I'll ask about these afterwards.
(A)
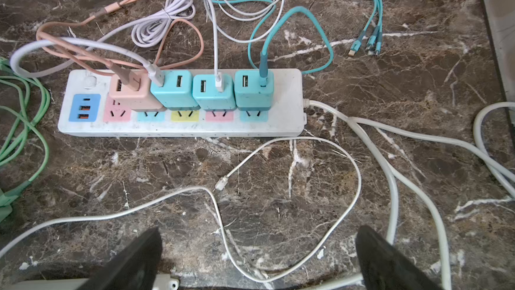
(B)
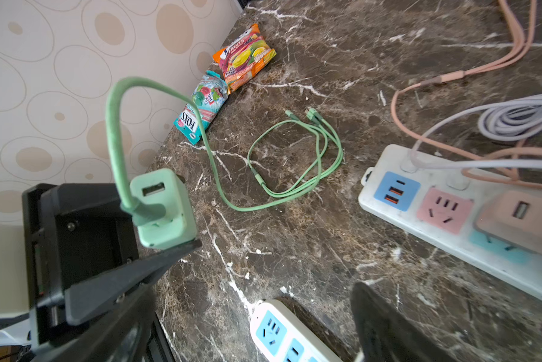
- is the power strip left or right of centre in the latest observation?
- right
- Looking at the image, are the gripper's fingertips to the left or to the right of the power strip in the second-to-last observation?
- right
